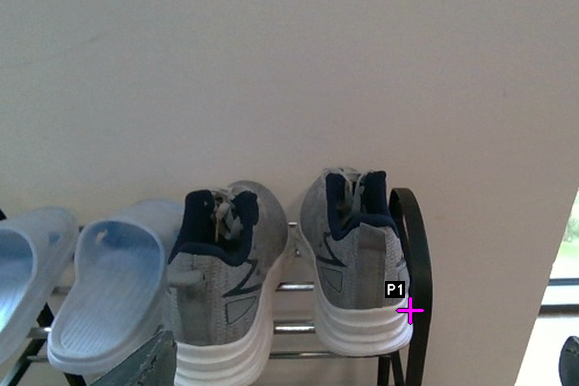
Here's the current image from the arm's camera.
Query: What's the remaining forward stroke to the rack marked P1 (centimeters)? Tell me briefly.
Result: 20.9 cm along the approach axis.
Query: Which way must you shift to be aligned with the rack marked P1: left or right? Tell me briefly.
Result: Hmm, right.
